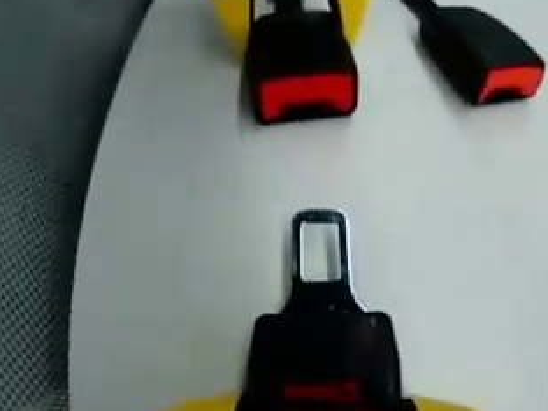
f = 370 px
what depth is the spot at pixel [136, 390] at
(in centimeters) Number only.
=> 12.6
Tell me the distance between the spot at pixel [136, 390] and the spot at pixel [522, 151]. (in centimeters) Number only.
=> 21.1
the depth at the spot at pixel [389, 46], in centimeters? Number only.
=> 20.3
What's the distance to the spot at pixel [454, 248] from the camera position, in centimeters? Number only.
=> 13.9
Range to the spot at pixel [513, 230], in centimeters? Number only.
=> 13.9
What is the distance between the camera and the spot at pixel [522, 151], in centimeters? Number only.
=> 15.9
